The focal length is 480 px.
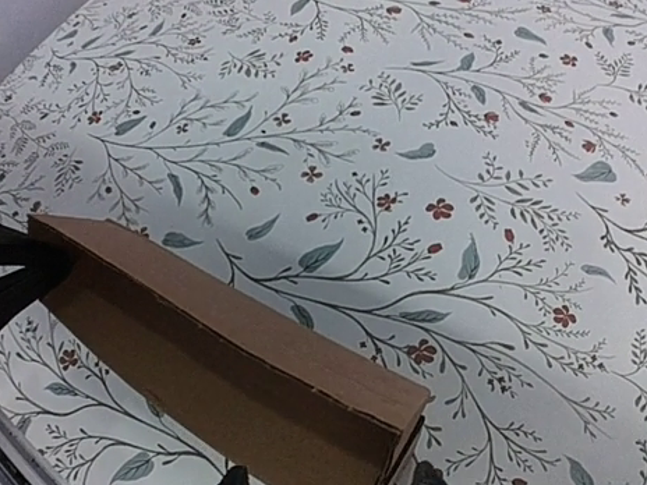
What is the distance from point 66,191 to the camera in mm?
371

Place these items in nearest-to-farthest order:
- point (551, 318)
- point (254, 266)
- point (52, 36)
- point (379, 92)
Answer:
point (551, 318), point (254, 266), point (379, 92), point (52, 36)

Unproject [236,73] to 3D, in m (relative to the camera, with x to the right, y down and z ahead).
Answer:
(-0.079, -0.153, 0.406)

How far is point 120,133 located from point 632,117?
436mm

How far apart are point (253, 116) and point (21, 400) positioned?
28.3 cm

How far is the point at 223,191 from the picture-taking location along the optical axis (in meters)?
0.340

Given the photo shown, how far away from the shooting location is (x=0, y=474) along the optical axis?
0.254 metres

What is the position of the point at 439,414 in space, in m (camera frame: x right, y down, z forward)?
(0.063, 0.093, 0.241)

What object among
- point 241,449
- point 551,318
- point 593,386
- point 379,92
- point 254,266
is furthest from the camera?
point 379,92

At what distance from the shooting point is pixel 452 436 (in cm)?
23.4

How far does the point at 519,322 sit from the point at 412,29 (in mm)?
282

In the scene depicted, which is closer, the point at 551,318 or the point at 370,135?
the point at 551,318

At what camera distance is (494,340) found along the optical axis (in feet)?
0.838

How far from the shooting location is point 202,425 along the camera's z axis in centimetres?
16.8

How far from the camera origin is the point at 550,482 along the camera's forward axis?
211 millimetres

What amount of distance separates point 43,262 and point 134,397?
11.4 cm

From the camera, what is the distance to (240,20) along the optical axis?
451mm

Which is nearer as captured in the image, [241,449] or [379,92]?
[241,449]

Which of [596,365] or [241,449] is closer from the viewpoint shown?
[241,449]

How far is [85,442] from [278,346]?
19.7 cm

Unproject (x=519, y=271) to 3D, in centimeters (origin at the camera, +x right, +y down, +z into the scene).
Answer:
(12.0, 1.8, 27.4)

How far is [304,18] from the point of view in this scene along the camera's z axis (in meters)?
0.433

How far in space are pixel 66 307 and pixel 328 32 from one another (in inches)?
13.18
